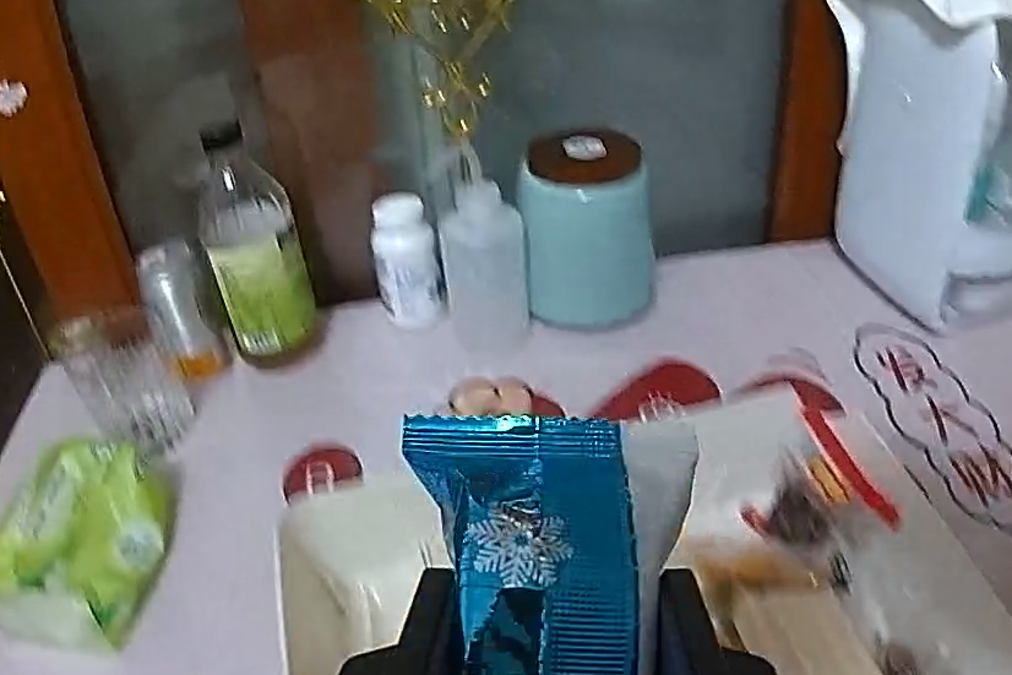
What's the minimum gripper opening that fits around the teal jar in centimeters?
About 9.3 centimetres
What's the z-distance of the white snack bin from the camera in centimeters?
About 40.0 centimetres
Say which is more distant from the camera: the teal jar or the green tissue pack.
The teal jar
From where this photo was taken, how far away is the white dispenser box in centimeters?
About 44.1 centimetres
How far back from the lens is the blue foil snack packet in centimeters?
About 10.5 centimetres
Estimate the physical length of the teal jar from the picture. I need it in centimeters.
About 15.3 centimetres
